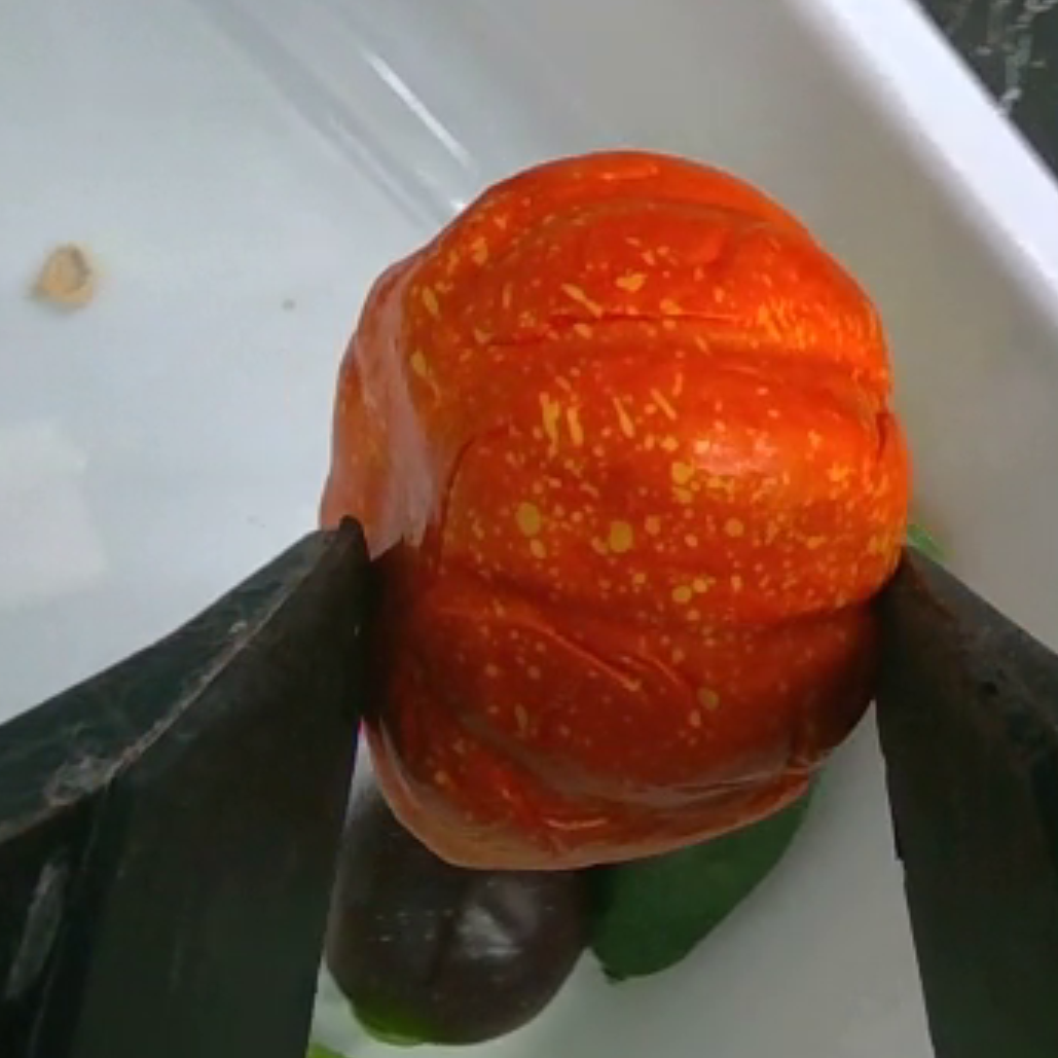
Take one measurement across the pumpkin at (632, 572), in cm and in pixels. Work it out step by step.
Real span ≈ 7.1 cm
Edge pixels: (551, 165), (686, 843)
Span in the image = √((686 − 551)² + (843 − 165)²) = 691 px
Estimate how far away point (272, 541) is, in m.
0.326
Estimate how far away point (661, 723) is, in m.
0.121
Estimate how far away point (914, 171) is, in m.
0.217
